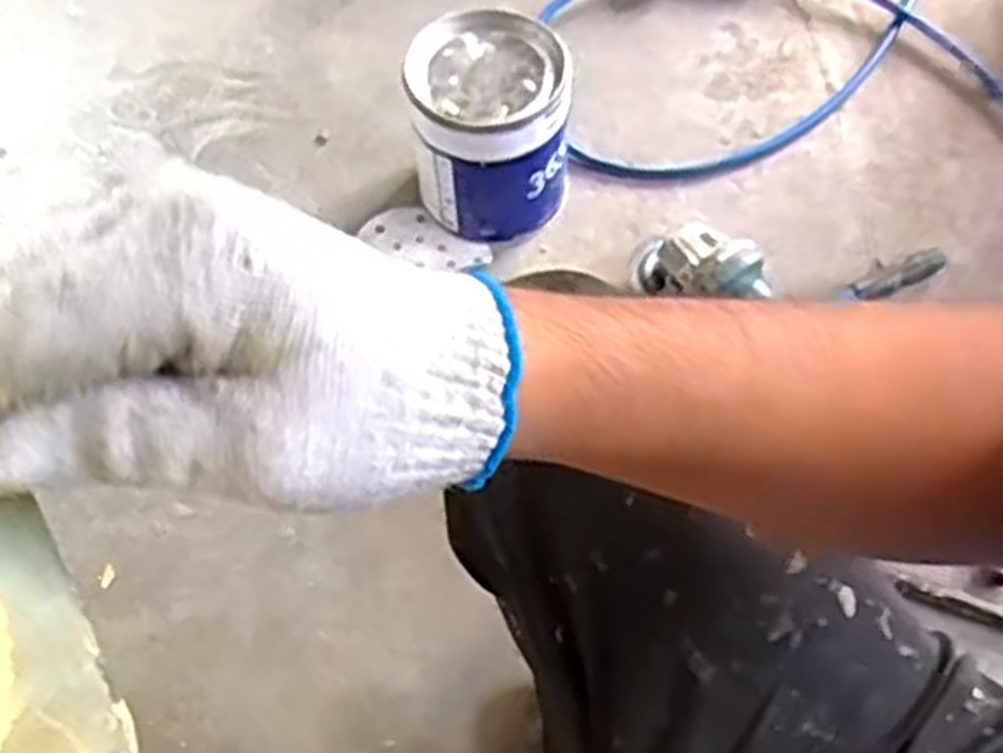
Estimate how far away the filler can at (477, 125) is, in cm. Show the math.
Endpoints: (489, 8), (489, 244)
Physical size ≈ 23.2 cm
Size in pixels = 244 - 8 = 236 px
Focal length ≈ 1070 px
Distance = focal length · physical size / size in pixels = 1070 · 23.2 / 236 = 105.2 cm
